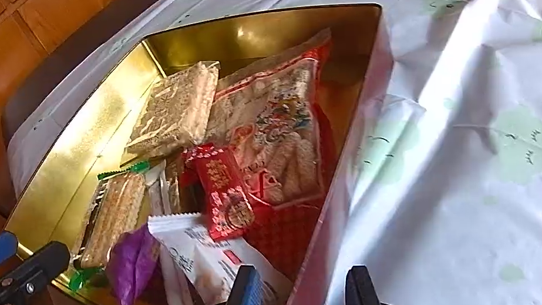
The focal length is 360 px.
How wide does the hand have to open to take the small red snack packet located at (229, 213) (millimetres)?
24 mm
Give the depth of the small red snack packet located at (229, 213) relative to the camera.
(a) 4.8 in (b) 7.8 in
b
